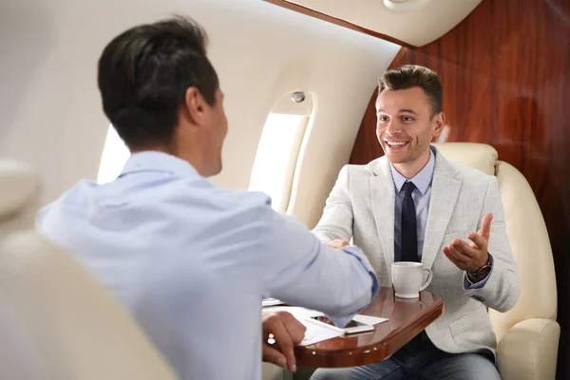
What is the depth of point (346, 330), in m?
1.551
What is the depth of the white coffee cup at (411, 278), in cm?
187.5
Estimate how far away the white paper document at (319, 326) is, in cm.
159.2
